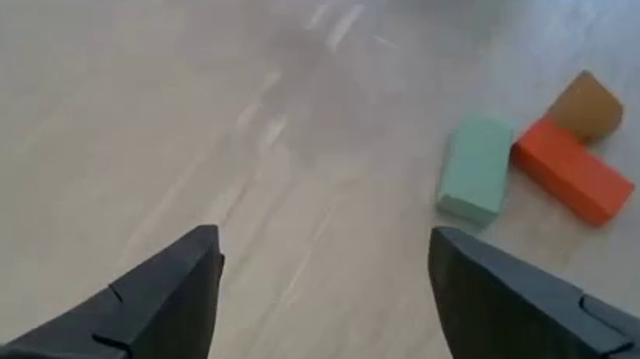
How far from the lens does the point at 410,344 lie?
234 mm

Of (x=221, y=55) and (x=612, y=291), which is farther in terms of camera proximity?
(x=221, y=55)

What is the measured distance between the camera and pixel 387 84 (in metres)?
0.313

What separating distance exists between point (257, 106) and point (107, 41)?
10.4 centimetres

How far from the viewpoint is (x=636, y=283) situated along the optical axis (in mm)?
271

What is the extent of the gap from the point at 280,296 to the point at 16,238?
0.419 ft

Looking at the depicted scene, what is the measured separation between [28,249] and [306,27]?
212 mm

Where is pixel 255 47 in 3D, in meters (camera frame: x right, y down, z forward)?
(-0.041, -0.083, 0.312)

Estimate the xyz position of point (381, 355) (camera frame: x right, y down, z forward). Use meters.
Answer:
(0.027, 0.078, 0.229)

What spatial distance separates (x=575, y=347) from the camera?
65 millimetres

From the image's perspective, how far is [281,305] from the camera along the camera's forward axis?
23.2cm

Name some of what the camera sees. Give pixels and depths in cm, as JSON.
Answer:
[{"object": "tan block", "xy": [584, 109], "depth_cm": 29.3}, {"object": "teal block", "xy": [477, 168], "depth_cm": 27.2}, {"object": "red block", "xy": [572, 173], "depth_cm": 28.1}]

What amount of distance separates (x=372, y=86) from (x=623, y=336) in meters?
0.257

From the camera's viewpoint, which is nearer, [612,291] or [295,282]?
[295,282]

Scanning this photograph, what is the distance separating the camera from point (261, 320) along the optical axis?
0.227 metres

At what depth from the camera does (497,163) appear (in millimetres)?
276

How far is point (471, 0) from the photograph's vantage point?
14.50 inches
